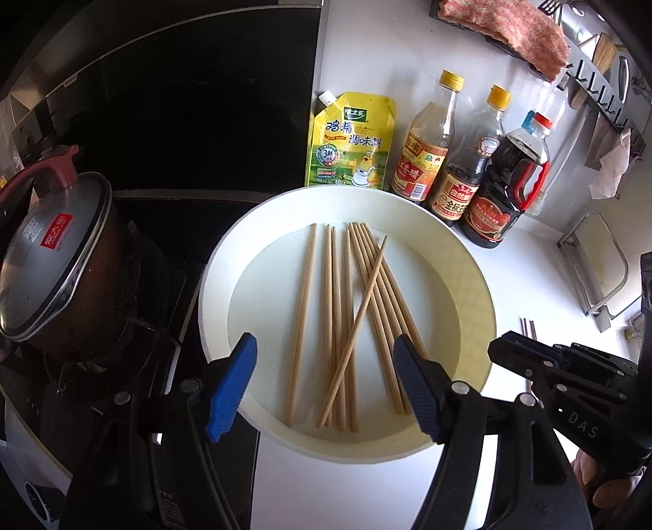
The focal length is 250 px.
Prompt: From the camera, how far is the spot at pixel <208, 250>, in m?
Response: Approximately 0.312 m.

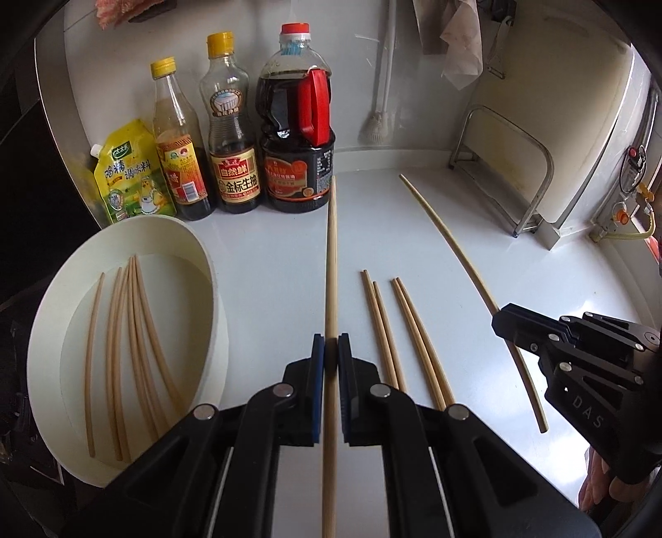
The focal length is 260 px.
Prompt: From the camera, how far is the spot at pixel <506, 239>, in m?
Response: Approximately 0.350 m.

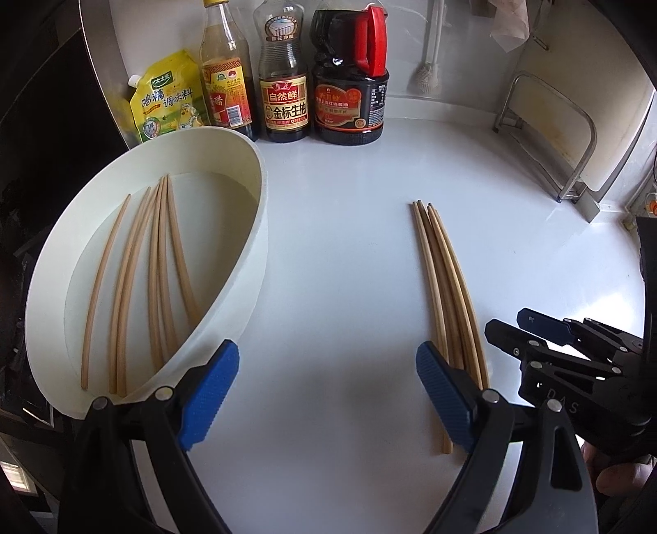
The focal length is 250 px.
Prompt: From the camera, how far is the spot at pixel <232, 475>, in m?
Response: Approximately 0.127 m.

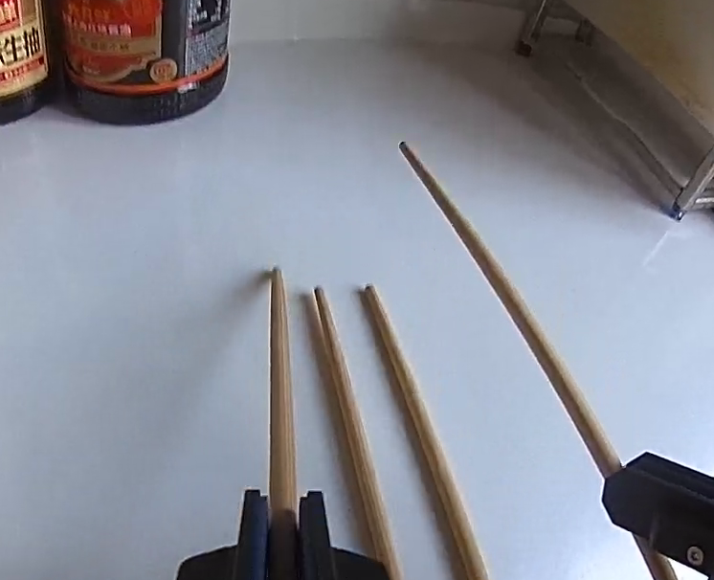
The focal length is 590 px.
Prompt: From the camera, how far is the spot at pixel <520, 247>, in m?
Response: Approximately 0.317 m.

